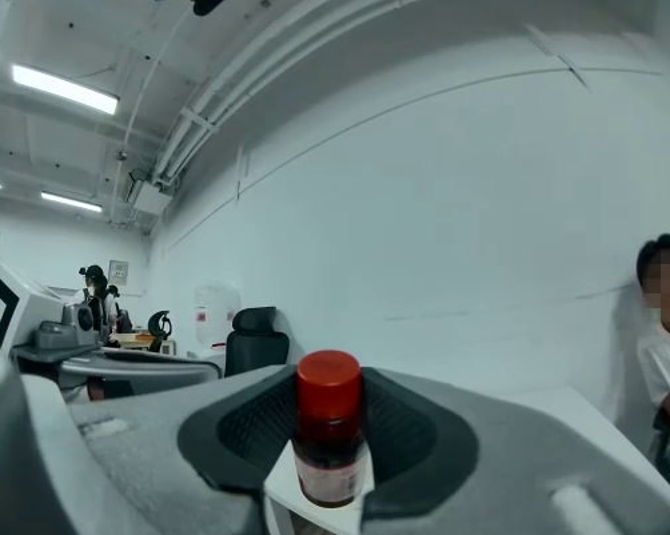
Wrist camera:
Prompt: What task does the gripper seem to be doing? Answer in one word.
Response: Grasping

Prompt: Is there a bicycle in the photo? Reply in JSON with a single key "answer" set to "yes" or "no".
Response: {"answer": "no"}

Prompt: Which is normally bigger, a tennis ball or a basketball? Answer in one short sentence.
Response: A basketball is normally bigger than a tennis ball.

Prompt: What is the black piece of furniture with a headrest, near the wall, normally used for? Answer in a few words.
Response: Sitting on

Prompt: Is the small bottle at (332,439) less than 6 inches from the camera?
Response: yes

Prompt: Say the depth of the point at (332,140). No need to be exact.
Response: 45 inches

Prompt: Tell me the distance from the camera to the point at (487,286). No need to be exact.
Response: 25 inches

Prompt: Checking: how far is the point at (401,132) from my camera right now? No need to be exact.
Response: 35 inches

